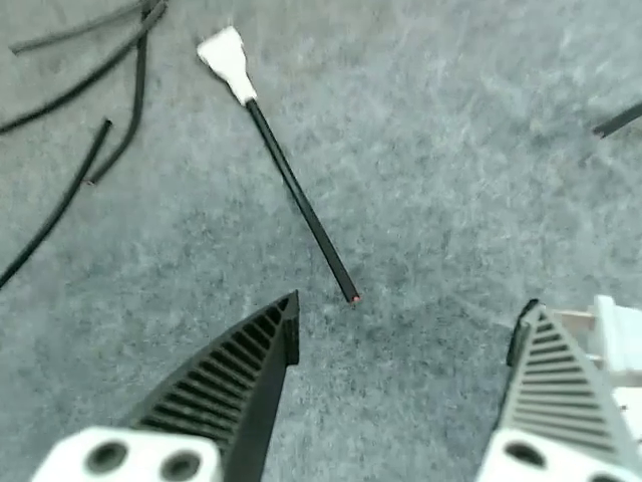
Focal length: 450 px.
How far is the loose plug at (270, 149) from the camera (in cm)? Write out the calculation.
True size: about 15.7 cm
Opposite edges: (214, 35), (347, 302)
Size in pixels = sqrt((347 - 214)^2 + (302 - 35)^2) = 298 px
Distance = focal length * true size / size in pixels = 450 * 15.7 / 298 = 23.7 cm
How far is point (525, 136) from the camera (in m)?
0.203
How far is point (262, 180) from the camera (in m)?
0.226
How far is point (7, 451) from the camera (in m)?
0.230
